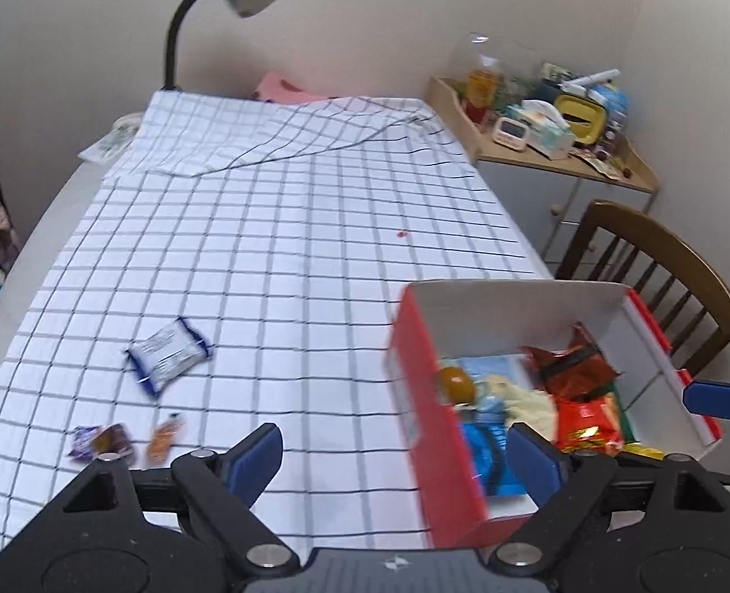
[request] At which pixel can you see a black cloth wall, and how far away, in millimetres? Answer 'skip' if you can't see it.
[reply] skip
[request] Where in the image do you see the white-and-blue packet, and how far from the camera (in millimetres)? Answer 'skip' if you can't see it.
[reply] (x=168, y=353), 384 millimetres
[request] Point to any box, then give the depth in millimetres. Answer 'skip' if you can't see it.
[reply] (x=438, y=433), 293 millimetres
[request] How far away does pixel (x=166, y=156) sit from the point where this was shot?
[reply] 692 millimetres
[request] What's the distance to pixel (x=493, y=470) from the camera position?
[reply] 316 millimetres
